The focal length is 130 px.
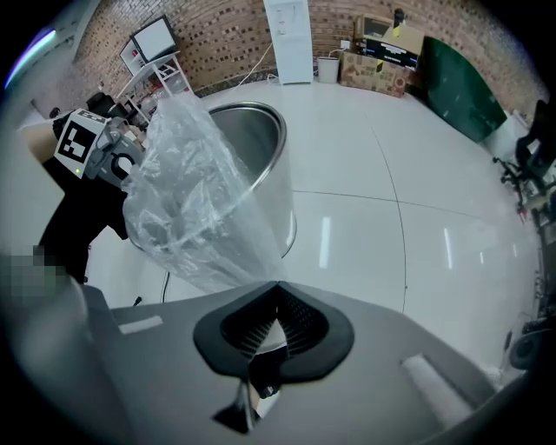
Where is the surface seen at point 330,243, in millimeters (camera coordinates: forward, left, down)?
(357, -151, 73)

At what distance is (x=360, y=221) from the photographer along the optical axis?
1.200 feet

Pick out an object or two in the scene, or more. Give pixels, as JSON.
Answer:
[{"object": "film", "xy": [195, 201]}, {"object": "steel wall", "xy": [265, 169]}]

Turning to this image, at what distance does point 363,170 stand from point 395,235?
262 millimetres

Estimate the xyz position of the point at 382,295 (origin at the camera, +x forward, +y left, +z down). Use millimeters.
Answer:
(273, -290, 215)

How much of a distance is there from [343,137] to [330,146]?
0.327 ft

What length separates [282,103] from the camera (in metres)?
0.724

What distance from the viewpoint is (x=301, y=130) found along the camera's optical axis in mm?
568

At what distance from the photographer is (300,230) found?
0.387 meters

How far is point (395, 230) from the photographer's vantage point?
0.332m

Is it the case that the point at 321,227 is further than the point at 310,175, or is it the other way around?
the point at 310,175

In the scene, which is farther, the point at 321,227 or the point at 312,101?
the point at 312,101

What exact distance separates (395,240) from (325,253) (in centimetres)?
23.4

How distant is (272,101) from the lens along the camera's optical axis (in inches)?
30.13

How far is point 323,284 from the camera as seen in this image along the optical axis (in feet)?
1.047

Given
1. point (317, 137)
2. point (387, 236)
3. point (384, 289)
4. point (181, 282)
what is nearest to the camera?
point (384, 289)

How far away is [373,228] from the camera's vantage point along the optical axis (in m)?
0.350

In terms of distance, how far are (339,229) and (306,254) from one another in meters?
0.123
